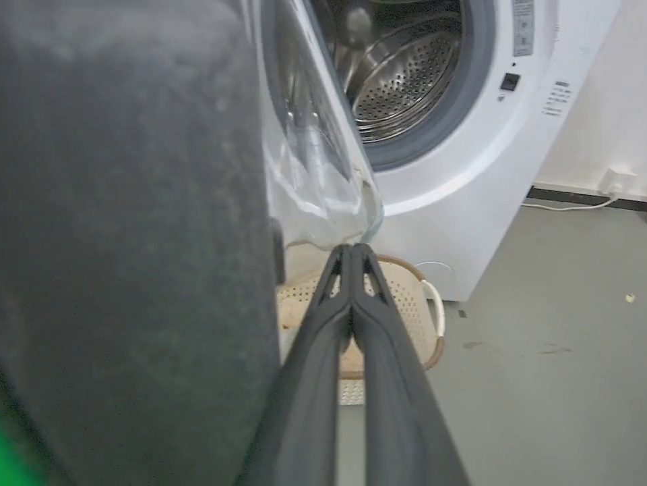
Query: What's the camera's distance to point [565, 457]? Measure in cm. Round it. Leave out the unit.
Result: 51
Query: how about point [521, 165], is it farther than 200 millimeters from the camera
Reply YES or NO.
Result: YES
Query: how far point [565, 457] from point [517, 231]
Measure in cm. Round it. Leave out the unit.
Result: 65
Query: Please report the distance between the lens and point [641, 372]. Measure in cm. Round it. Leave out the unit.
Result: 63
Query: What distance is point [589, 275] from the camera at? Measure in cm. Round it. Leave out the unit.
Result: 85
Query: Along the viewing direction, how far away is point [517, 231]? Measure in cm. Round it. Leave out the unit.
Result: 98
